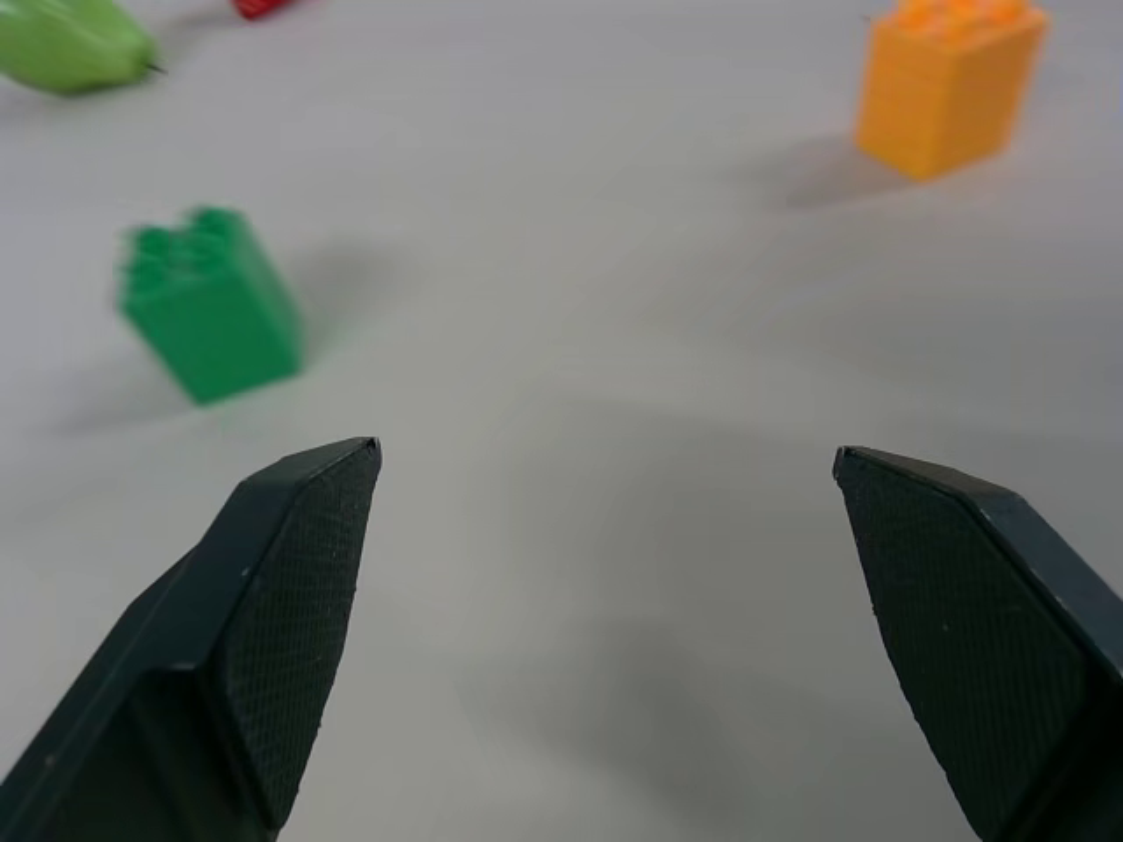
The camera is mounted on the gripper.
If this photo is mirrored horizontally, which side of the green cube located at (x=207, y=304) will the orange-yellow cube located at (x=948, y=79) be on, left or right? left
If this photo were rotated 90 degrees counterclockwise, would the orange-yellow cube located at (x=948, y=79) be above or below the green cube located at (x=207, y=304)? above
